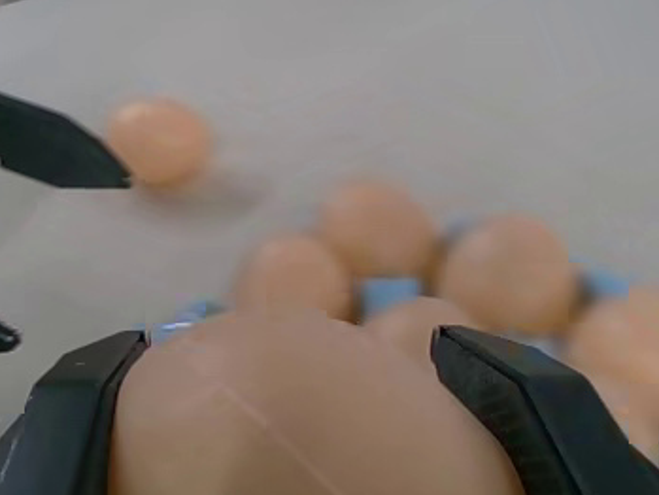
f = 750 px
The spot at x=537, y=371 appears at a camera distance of 80 millimetres.
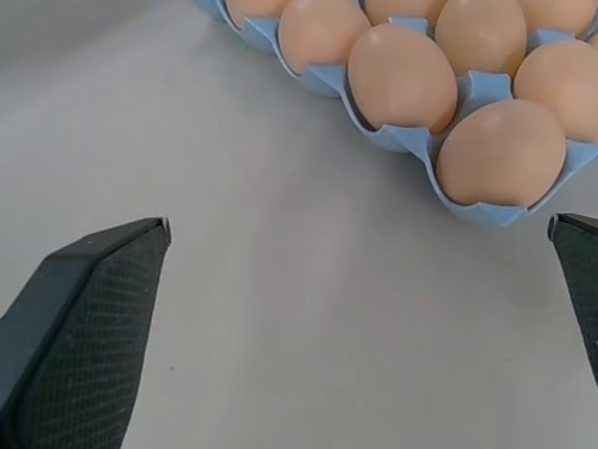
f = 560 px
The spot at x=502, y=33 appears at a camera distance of 224 millimetres.
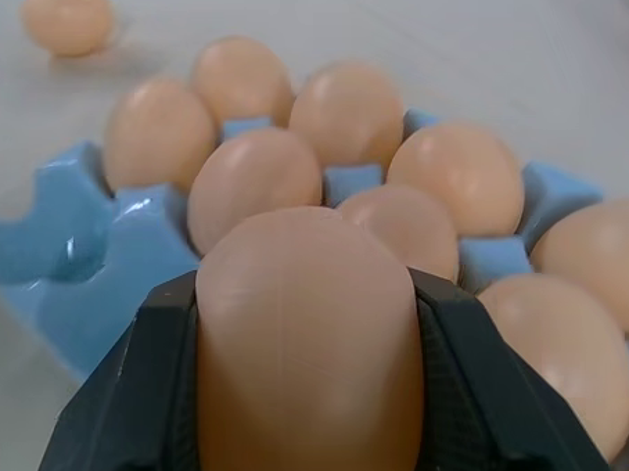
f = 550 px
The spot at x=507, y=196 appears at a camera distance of 163 millimetres.
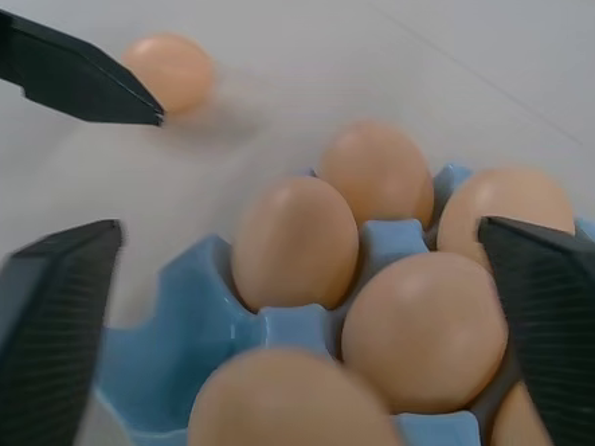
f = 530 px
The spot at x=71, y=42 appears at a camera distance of 179 millimetres.
